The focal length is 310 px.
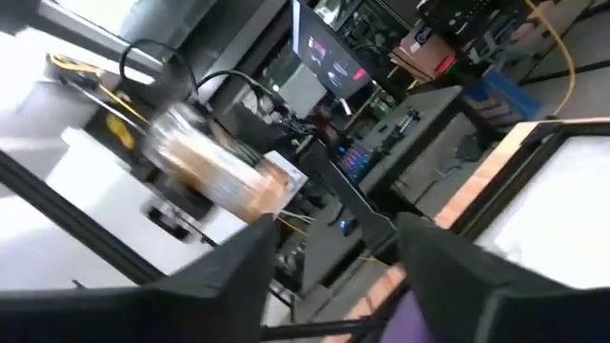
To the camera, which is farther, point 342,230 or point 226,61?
point 226,61

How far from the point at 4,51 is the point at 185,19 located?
2.206 meters

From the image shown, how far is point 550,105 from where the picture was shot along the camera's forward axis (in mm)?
2553

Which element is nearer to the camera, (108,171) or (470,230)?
(470,230)

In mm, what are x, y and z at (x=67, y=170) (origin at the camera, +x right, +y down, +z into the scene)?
(-2571, -28, 3237)

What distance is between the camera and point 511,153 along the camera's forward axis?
68.8 cm

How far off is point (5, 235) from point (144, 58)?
2.253m

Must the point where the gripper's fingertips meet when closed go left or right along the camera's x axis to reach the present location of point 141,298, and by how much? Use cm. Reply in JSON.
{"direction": "left", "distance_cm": 3.0}

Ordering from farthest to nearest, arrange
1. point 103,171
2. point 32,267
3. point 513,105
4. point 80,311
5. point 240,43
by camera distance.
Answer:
point 240,43 → point 103,171 → point 513,105 → point 32,267 → point 80,311

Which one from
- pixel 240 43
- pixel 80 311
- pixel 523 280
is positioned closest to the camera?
pixel 80 311

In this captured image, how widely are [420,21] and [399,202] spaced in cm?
207.6

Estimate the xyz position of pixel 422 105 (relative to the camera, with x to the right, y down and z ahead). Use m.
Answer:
(0.385, -0.234, 1.078)

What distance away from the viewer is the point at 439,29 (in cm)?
231.5

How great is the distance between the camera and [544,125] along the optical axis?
2.122ft

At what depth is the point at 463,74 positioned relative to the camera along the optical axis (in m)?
2.689

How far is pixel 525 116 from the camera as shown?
2643mm

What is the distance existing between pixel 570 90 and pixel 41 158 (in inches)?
193.48

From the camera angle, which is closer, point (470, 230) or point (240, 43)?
point (470, 230)

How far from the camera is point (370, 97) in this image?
60.68 inches

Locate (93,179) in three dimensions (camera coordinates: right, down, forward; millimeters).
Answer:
(-2314, 73, 3276)

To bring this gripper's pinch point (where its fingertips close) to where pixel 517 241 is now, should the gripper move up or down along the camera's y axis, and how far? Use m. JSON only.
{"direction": "down", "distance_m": 0.085}

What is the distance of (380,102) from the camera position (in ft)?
4.987

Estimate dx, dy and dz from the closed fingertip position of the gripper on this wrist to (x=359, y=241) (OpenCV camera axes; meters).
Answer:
(0.137, 0.192, 0.845)

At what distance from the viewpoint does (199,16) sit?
398.3 centimetres

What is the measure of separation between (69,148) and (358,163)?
11.712ft

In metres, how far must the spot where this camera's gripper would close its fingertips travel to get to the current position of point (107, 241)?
0.581

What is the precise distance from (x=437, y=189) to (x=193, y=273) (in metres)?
2.956
